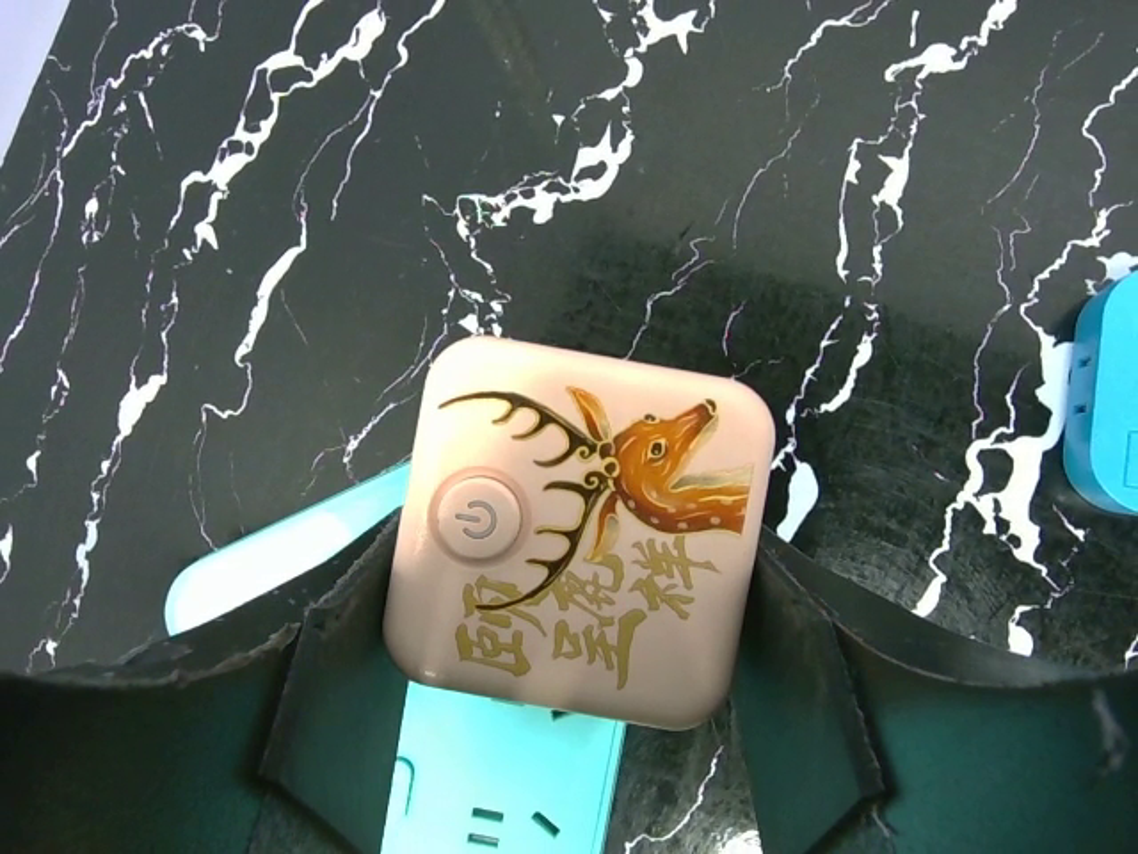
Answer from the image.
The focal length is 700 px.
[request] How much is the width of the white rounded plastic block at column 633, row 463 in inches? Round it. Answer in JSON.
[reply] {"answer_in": 2}
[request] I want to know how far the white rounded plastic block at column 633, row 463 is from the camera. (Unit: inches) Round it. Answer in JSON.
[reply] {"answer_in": 4}
